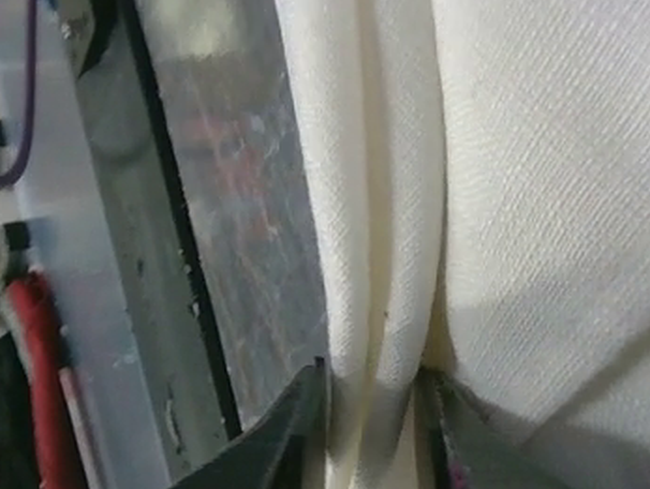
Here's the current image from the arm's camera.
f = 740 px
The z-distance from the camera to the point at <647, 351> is 10 cm.
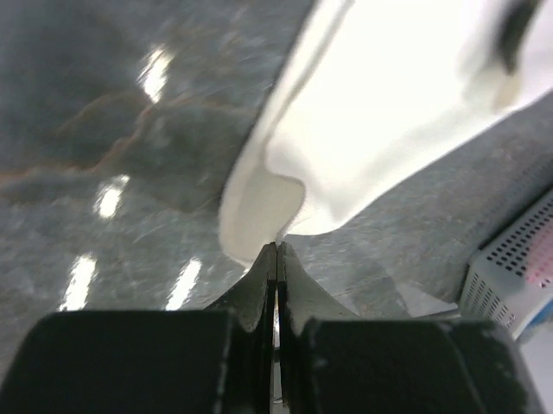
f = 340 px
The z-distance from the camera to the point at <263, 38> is 14 cm.
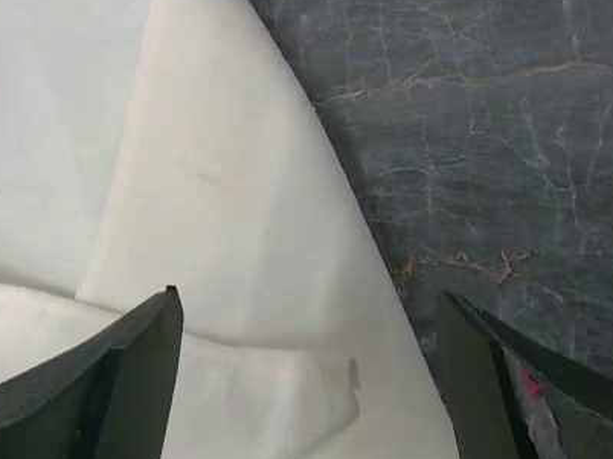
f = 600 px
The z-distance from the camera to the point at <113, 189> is 25 cm.
